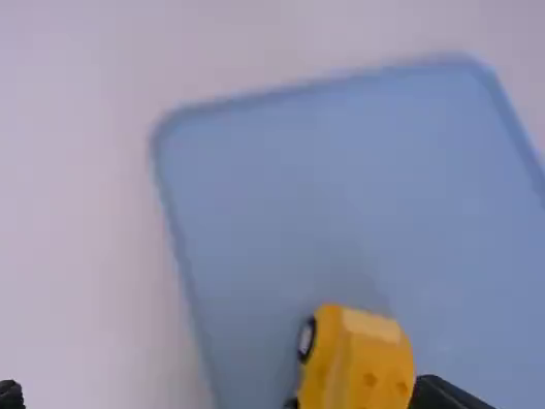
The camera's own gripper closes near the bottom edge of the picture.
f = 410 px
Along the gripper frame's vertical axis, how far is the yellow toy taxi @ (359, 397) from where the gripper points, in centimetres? Down 7.4 cm
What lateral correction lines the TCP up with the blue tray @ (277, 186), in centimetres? Right 4.0 cm
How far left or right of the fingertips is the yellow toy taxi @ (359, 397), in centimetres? Right 6.8 cm
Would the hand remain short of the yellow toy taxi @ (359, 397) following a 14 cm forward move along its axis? No
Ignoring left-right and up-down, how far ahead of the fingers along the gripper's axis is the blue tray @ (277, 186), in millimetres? 201 mm
